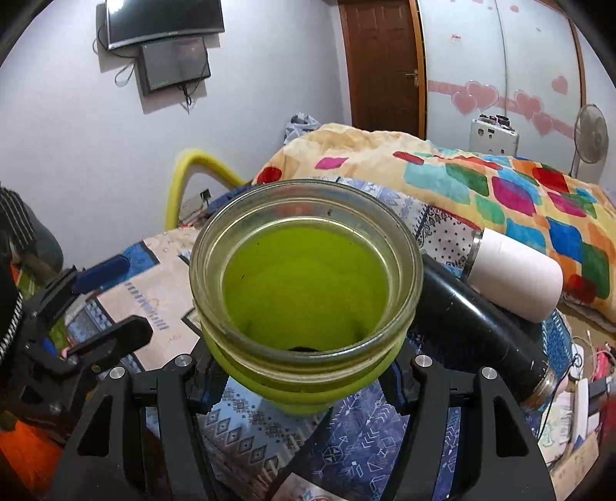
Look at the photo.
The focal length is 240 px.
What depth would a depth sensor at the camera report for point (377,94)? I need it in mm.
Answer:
About 2098 mm.
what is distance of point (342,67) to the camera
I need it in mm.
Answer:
About 2060 mm.
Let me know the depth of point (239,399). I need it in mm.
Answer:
About 191 mm.
